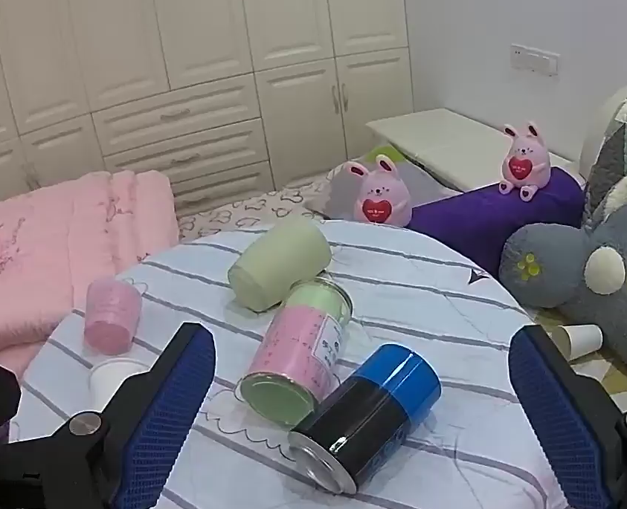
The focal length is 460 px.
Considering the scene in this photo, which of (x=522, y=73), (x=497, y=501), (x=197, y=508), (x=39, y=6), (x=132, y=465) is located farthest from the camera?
(x=39, y=6)

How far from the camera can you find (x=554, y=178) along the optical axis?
3.067 feet

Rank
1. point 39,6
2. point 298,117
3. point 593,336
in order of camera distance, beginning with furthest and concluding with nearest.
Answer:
point 298,117, point 39,6, point 593,336

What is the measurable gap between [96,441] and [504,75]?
66.87 inches

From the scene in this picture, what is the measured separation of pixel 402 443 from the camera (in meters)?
0.331

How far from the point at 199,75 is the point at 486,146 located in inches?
50.22

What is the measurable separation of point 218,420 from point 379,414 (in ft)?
0.510

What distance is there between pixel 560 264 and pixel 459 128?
1.040m

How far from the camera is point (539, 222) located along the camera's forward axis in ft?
2.947

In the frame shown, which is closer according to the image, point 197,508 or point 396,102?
point 197,508

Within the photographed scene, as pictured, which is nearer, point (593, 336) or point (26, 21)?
point (593, 336)

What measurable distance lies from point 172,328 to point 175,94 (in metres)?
1.689

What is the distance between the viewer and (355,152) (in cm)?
229.4

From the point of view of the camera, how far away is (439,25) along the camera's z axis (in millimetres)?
1762

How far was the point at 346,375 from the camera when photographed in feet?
1.330

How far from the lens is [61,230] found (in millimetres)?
1194

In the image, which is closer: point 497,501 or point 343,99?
point 497,501

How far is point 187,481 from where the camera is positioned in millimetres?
327

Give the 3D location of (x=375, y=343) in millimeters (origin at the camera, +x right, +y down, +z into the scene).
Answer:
(58, 87, 436)

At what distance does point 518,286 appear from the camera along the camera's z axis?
0.864m

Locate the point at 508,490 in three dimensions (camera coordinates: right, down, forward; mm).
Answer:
(134, 174, 278)

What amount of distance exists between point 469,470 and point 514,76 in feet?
4.867

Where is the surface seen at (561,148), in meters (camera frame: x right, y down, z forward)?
(0.792, -0.332, 1.292)
